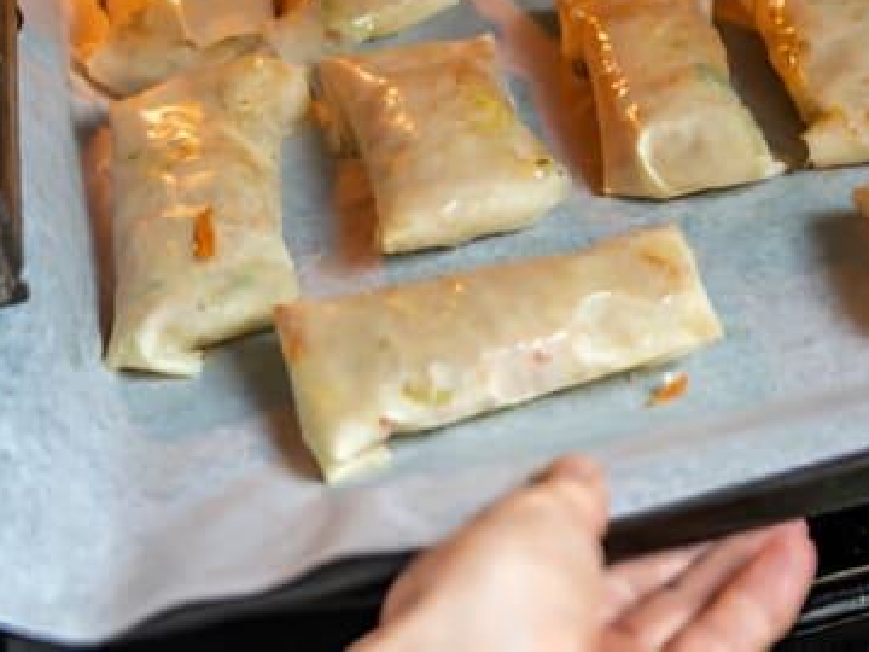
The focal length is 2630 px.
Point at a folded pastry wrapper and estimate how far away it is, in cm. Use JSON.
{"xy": [488, 341], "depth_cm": 67.0}
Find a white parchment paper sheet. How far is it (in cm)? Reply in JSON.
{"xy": [773, 259], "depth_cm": 71.9}
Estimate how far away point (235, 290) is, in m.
0.693
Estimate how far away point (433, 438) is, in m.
0.666
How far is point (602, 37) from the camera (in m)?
0.780
